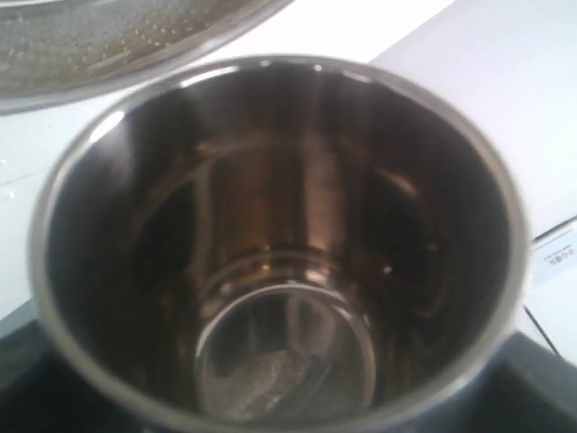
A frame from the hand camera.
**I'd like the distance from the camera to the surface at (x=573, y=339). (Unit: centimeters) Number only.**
82.1

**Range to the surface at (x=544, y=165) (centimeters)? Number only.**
83.8

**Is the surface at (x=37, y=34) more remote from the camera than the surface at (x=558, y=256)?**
no

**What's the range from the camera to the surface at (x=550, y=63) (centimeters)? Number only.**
83.6

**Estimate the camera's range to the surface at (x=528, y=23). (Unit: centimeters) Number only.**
84.4

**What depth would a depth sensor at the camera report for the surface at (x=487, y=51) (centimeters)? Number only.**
86.4

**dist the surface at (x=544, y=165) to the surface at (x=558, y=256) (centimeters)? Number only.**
17.1

